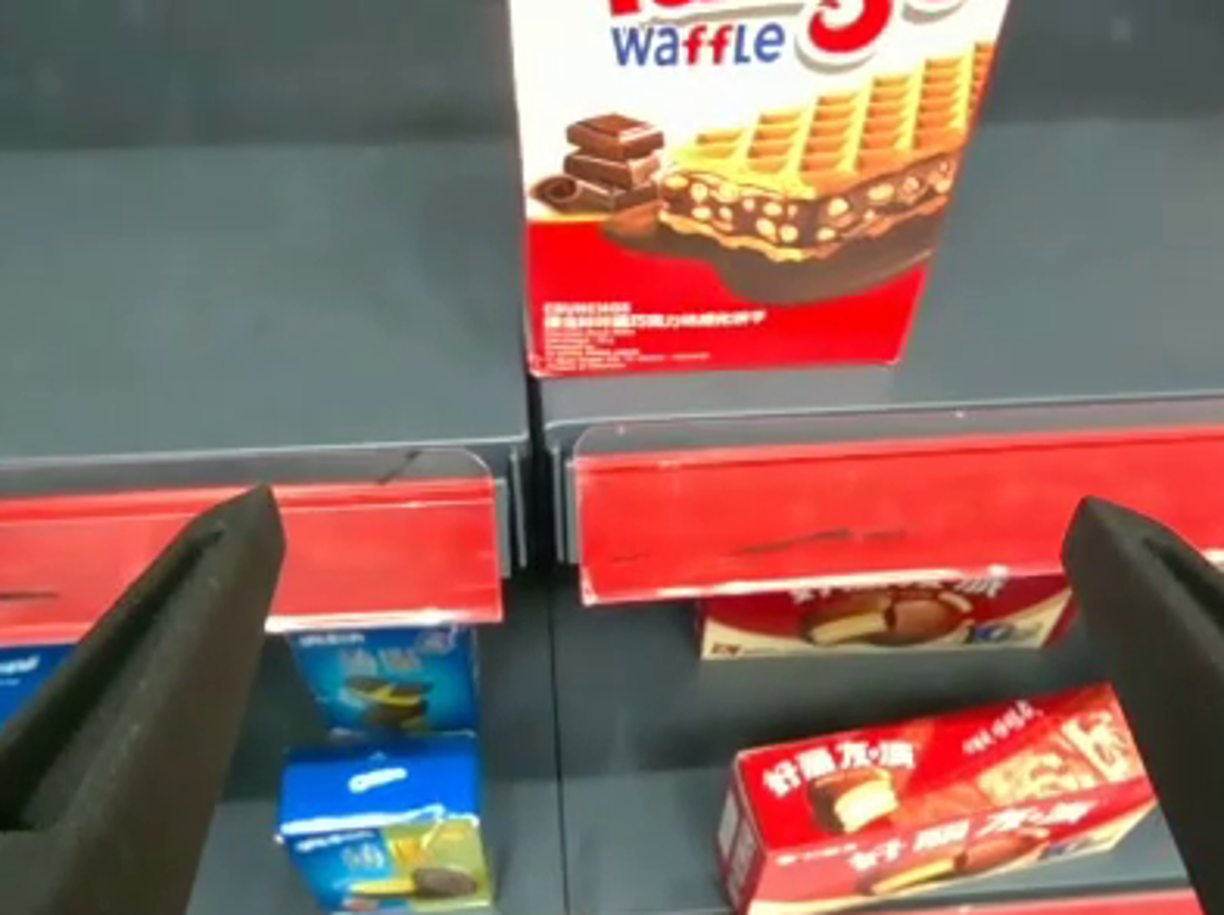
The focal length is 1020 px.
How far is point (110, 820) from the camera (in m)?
0.079
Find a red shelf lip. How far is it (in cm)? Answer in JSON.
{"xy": [708, 521], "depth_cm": 25.6}
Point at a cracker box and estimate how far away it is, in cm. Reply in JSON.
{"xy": [749, 122], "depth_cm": 20.6}
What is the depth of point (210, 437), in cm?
25.2
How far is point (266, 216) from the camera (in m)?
0.305
